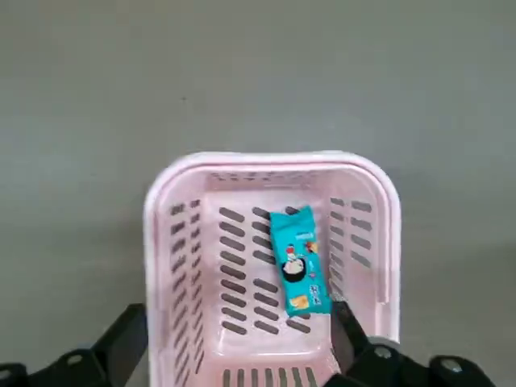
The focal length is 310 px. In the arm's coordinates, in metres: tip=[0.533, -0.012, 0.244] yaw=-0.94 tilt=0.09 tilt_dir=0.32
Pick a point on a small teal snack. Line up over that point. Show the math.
Small teal snack: pixel (293, 231)
Spot straight below the gripper: (247, 233)
Error right in the picture ≈ 0.054 m
Error up in the picture ≈ 0.005 m
Picture right, in the arm's axes = (cos(yaw), sin(yaw)) = (cos(-0.94), sin(-0.94)) = (0.590, -0.808)
Picture up, in the arm's axes = (-sin(yaw), cos(yaw)) = (0.808, 0.590)
Move = error right × picture right + error up × picture up = 0.054 × (0.590, -0.808) + 0.005 × (0.808, 0.590) = (0.036, -0.041) m
New position = tip + move = (0.533, -0.012) + (0.036, -0.041) = (0.569, -0.053) m
Distance to move = √(0.036² + (-0.041)²) = 0.055 m
Lined up before the move (within 0.02 m)? 0.055 ≥ 0.02, so no
